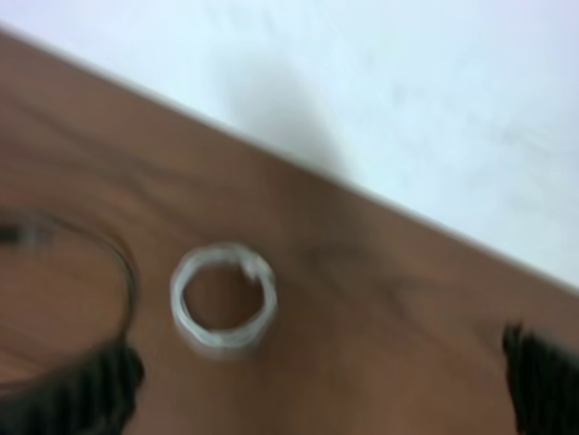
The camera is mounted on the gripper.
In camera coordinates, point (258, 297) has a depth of 35 centimeters.
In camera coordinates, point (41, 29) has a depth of 43 centimeters.
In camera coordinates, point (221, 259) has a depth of 36 centimeters.
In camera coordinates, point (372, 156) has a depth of 39 centimeters.
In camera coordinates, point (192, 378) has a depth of 30 centimeters.
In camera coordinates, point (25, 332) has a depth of 30 centimeters.
